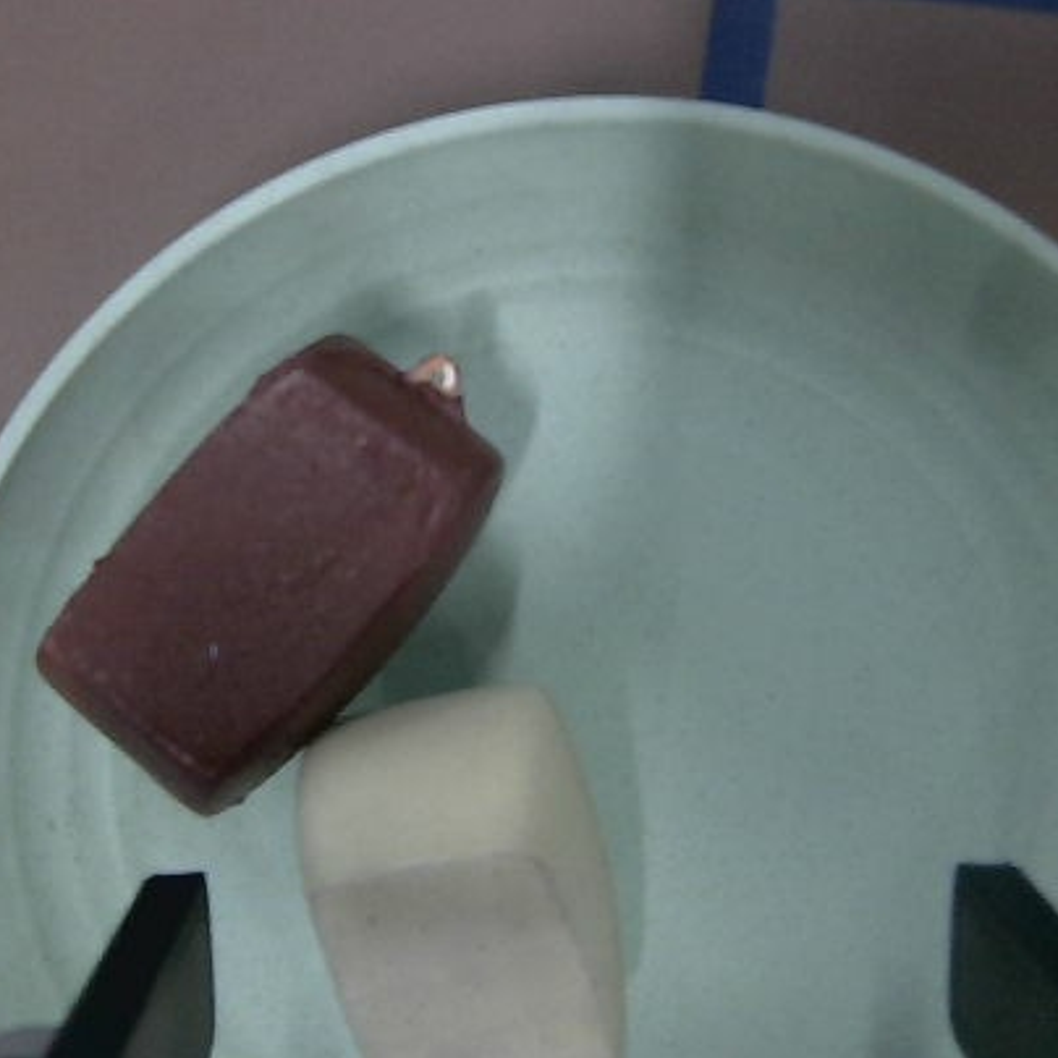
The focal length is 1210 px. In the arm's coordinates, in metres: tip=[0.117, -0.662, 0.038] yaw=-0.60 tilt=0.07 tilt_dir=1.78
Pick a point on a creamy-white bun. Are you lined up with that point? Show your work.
Creamy-white bun: at (459, 875)
Where the gripper would land: (572, 897)
Offset right in the picture ≈ -0.014 m
Offset up in the picture ≈ 0.010 m
Picture right, in the arm's axes = (cos(yaw), sin(yaw)) = (cos(-0.60), sin(-0.60)) = (0.825, -0.565)
Picture up, in the arm's axes = (-sin(yaw), cos(yaw)) = (0.565, 0.825)
Move = offset right × picture right + offset up × picture up = -0.014 × (0.825, -0.565) + 0.010 × (0.565, 0.825) = (-0.006, 0.016) m
New position = tip + move = (0.117, -0.662) + (-0.006, 0.016) = (0.111, -0.646) m
Length of the move = √((-0.006)² + 0.016²) = 0.017 m
Lined up (within 0.02 m)? 0.017 < 0.02, so yes
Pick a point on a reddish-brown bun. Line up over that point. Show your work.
Reddish-brown bun: at (276, 577)
Where the gripper would land: (572, 897)
Offset right in the picture ≈ -0.036 m
Offset up in the picture ≈ 0.044 m
Picture right, in the arm's axes = (cos(yaw), sin(yaw)) = (cos(-0.60), sin(-0.60)) = (0.825, -0.565)
Picture up, in the arm's axes = (-sin(yaw), cos(yaw)) = (0.565, 0.825)
Move = offset right × picture right + offset up × picture up = -0.036 × (0.825, -0.565) + 0.044 × (0.565, 0.825) = (-0.005, 0.057) m
New position = tip + move = (0.117, -0.662) + (-0.005, 0.057) = (0.112, -0.605) m
Length of the move = √((-0.005)² + 0.057²) = 0.057 m
Lined up before the move (within 0.02 m)? 0.057 ≥ 0.02, so no
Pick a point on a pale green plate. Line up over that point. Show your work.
Pale green plate: at (862, 430)
Where the gripper would land: (572, 897)
Offset right in the picture ≈ 0.045 m
Offset up in the picture ≈ 0.061 m
Picture right, in the arm's axes = (cos(yaw), sin(yaw)) = (cos(-0.60), sin(-0.60)) = (0.825, -0.565)
Picture up, in the arm's axes = (-sin(yaw), cos(yaw)) = (0.565, 0.825)
Move = offset right × picture right + offset up × picture up = 0.045 × (0.825, -0.565) + 0.061 × (0.565, 0.825) = (0.072, 0.025) m
New position = tip + move = (0.117, -0.662) + (0.072, 0.025) = (0.189, -0.637) m
Length of the move = √(0.072² + 0.025²) = 0.076 m
Lined up before the move (within 0.02 m)? 0.076 ≥ 0.02, so no
